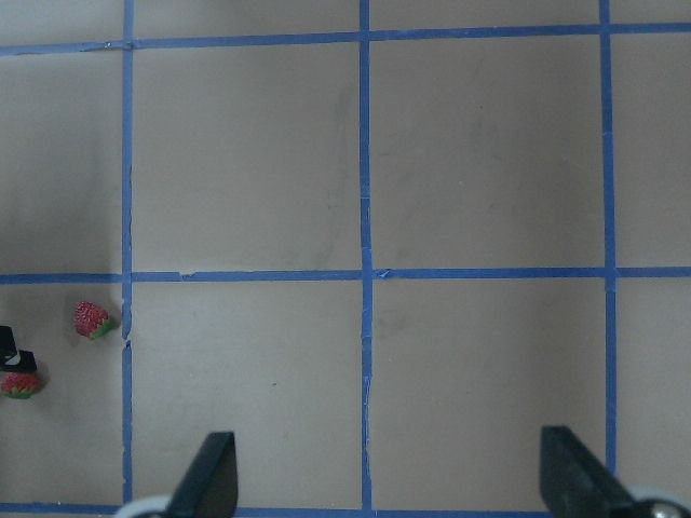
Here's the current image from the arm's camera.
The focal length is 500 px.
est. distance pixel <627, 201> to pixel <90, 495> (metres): 0.615
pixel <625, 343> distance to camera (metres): 0.487
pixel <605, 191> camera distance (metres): 0.489
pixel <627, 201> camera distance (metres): 0.488
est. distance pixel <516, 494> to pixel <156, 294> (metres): 0.411
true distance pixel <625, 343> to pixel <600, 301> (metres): 0.047
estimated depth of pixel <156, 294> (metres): 0.509
